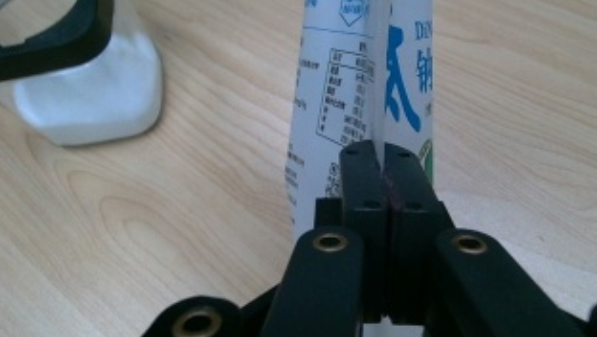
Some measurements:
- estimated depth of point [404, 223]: 3.0 inches
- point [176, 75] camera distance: 11.1 inches
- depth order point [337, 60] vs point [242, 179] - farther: Point [242, 179]
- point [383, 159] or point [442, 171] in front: Point [383, 159]
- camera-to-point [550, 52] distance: 9.9 inches
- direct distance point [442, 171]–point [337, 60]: 4.8 inches
